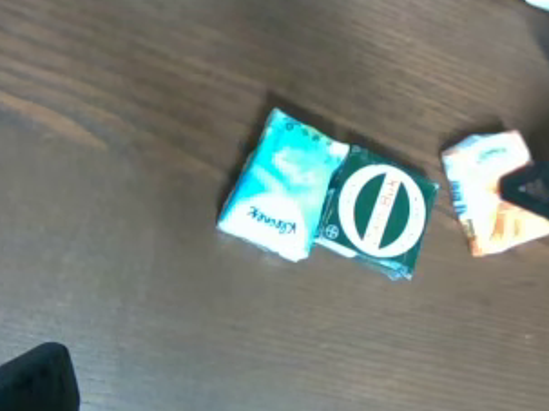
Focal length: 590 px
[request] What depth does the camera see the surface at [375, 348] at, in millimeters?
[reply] 362
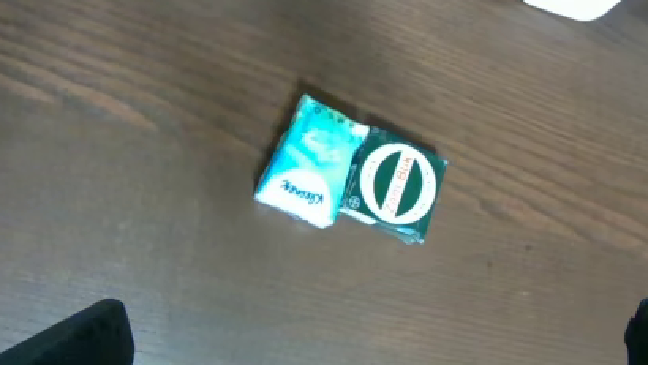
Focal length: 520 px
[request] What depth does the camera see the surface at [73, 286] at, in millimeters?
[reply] 319
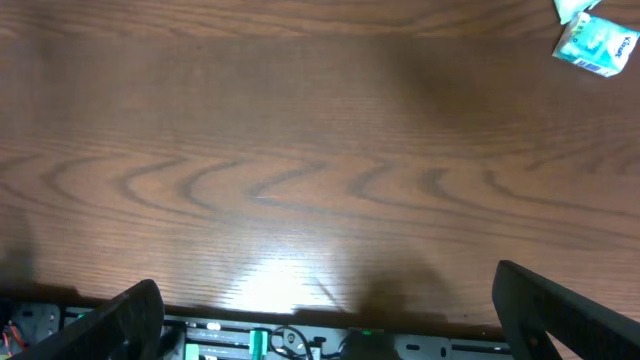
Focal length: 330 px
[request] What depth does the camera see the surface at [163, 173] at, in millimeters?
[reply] 455
